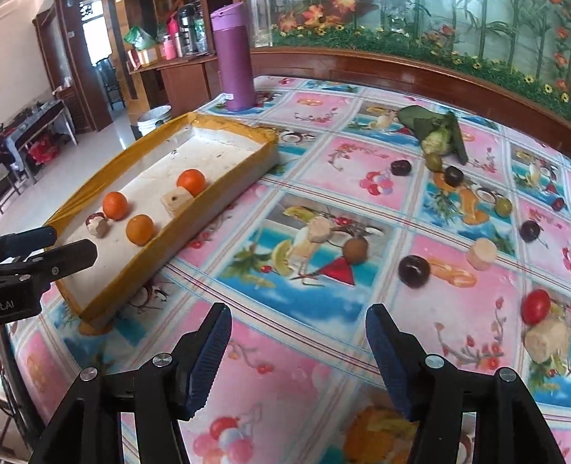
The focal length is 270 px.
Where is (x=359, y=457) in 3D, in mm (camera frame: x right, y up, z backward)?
(46, -144, -121)

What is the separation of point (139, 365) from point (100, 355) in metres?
0.046

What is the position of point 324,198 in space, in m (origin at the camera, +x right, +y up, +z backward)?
(0.042, 0.037, -0.287)

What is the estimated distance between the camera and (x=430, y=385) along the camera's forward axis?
0.061 m

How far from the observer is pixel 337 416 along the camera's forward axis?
144 mm

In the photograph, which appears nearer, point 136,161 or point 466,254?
point 466,254

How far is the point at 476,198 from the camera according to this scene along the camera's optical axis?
273 millimetres

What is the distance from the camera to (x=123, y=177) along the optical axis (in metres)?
0.336

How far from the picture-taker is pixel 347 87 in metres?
0.492

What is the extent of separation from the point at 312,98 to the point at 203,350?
1.701 feet

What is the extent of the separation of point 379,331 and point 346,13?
1362 mm

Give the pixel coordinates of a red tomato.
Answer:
[535,299]

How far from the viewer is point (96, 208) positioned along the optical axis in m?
0.313

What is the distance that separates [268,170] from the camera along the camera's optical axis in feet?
1.082

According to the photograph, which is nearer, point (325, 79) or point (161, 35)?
point (325, 79)

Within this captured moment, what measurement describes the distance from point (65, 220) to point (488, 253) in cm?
49.7

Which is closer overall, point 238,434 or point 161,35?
point 238,434

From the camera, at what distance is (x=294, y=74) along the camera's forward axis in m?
1.240
